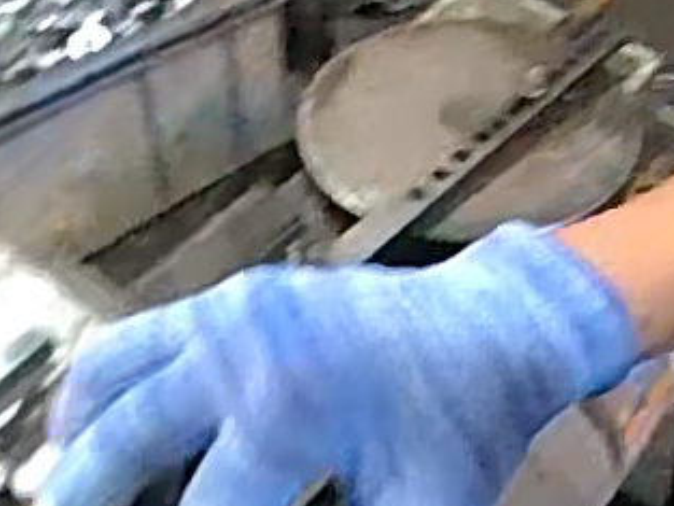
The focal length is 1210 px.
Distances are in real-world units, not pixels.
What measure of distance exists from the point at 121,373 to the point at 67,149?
0.480 meters

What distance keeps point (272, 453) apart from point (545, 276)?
0.317 ft

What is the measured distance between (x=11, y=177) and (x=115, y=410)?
479 mm

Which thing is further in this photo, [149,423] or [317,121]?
[317,121]

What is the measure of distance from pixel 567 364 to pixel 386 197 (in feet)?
1.066

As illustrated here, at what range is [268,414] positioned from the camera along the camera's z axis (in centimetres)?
29.4

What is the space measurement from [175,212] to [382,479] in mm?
559

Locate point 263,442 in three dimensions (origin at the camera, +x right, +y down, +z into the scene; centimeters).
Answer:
(-1.7, 4.4, 29.3)

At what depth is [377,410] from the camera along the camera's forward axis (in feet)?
0.972

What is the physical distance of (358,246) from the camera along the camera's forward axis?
0.601 m

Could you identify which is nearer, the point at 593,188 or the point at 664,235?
the point at 664,235

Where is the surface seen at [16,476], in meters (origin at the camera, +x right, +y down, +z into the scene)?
(-0.117, 0.082, 0.474)

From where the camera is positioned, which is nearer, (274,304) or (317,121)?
(274,304)

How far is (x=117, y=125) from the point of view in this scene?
0.792m

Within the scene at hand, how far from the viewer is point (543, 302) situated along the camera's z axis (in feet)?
1.092

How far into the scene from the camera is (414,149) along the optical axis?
664 mm

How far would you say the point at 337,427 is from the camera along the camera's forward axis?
0.294m

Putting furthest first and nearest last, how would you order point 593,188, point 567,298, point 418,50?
point 418,50, point 593,188, point 567,298

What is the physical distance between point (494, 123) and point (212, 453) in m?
0.395

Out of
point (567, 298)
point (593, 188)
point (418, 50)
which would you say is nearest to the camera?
point (567, 298)

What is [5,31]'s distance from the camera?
838mm

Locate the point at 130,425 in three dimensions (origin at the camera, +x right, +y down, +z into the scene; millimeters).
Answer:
(-50, 42, 311)

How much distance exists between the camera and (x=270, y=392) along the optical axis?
0.965ft
